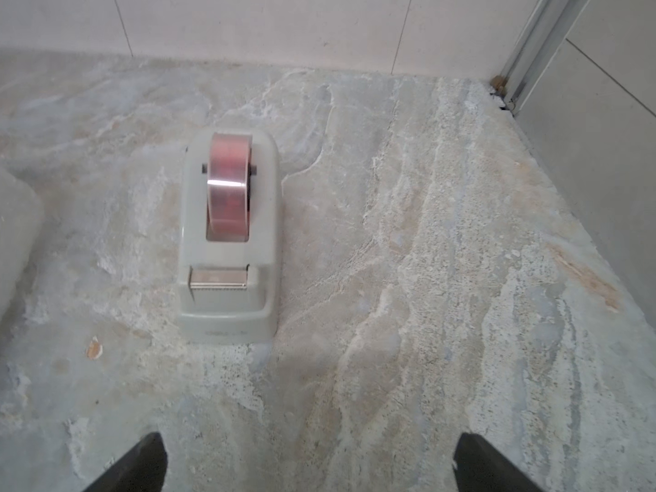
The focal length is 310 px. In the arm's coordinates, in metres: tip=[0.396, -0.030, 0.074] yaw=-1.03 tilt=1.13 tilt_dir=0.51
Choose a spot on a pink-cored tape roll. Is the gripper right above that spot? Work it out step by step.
Pink-cored tape roll: at (230, 146)
Spot straight below the gripper: (302, 470)
Error right in the image ≈ -0.046 m
Error up in the image ≈ 0.129 m
Image right, in the arm's axes = (cos(yaw), sin(yaw)) = (cos(-1.03), sin(-1.03)) = (0.515, -0.857)
Image up, in the arm's axes = (-sin(yaw), cos(yaw)) = (0.857, 0.515)
Move = error right * image right + error up * image up = -0.046 * (0.515, -0.857) + 0.129 * (0.857, 0.515) = (0.087, 0.106) m
New position = tip + move = (0.396, -0.030) + (0.087, 0.106) = (0.483, 0.076) m
Distance to move = sqrt(0.087^2 + 0.106^2) = 0.137 m
Lined up (within 0.02 m)? 0.137 >= 0.02, so no
